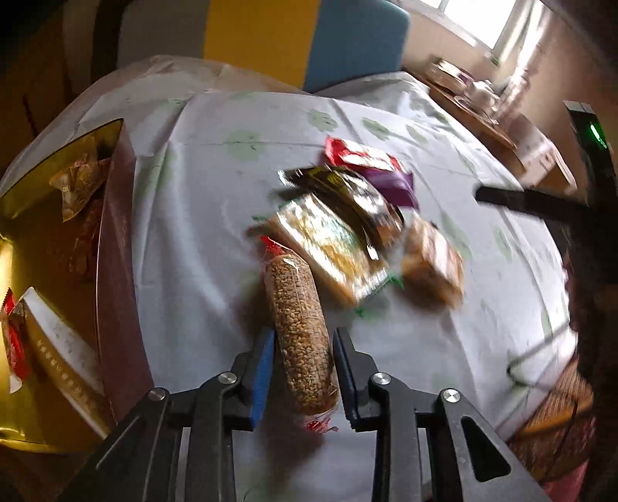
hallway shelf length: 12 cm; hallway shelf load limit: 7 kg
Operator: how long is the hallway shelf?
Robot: the hallway shelf is 12 cm long.
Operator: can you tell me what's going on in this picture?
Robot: a black gripper is at a long wrapped bar on a table with a pale leaf-patterned cover, with other wrapped sweets nearby and an open gold-lined box on the left.
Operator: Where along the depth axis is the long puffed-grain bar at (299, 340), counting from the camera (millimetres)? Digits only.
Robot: 108
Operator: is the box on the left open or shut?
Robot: it's open, so you can see its shiny gold inside.
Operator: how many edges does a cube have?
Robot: a cube has twelve edges.
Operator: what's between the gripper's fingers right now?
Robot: a long grain bar in a clear wrapper is between them.
